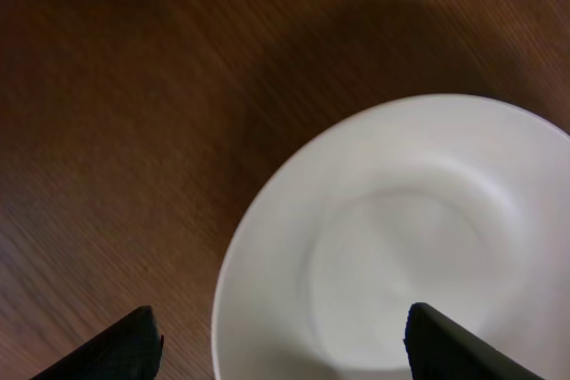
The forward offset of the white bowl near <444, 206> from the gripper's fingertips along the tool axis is 11 centimetres.
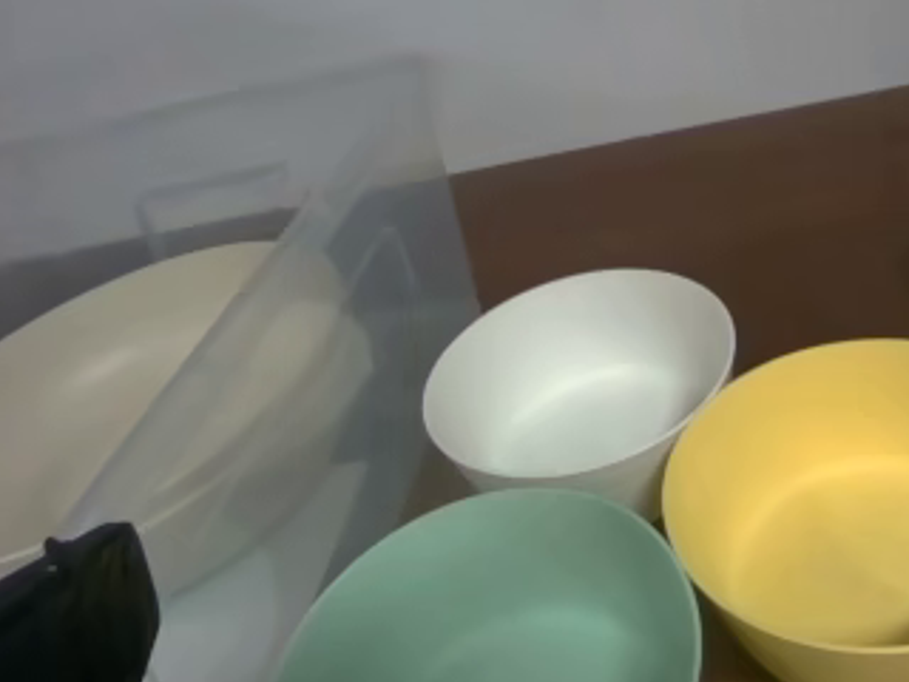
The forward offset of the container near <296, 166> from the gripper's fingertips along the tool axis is 34 centimetres.
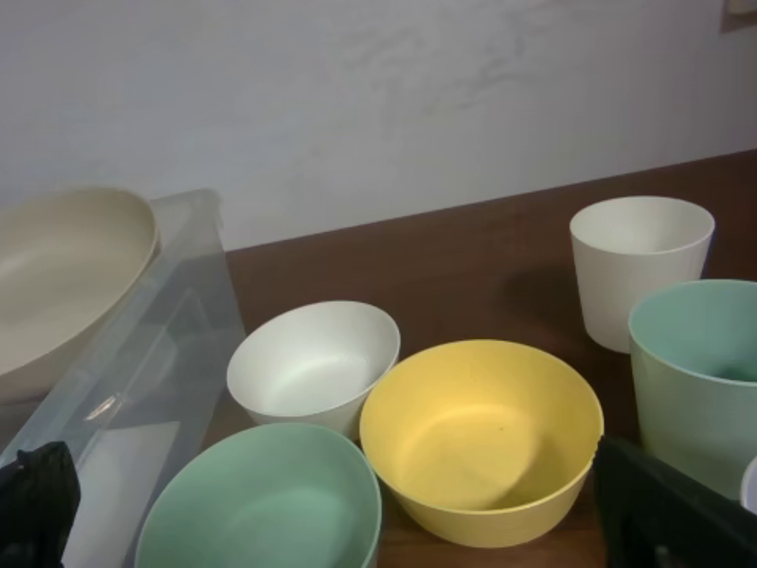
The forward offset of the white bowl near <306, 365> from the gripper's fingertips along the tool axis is 27 centimetres.
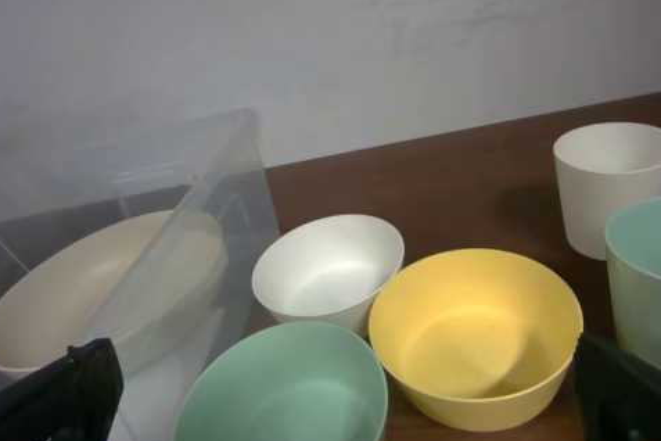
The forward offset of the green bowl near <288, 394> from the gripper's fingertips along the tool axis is 14 centimetres.
